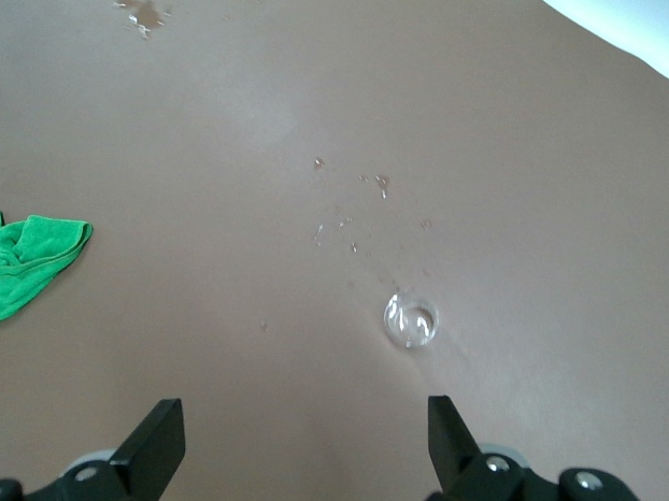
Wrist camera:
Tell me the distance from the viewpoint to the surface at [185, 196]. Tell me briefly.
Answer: About 56.9 centimeters from the camera.
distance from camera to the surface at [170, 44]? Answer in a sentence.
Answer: I'd say 66.8 centimeters.
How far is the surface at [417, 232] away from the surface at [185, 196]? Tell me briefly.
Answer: Close to 31.8 centimeters.
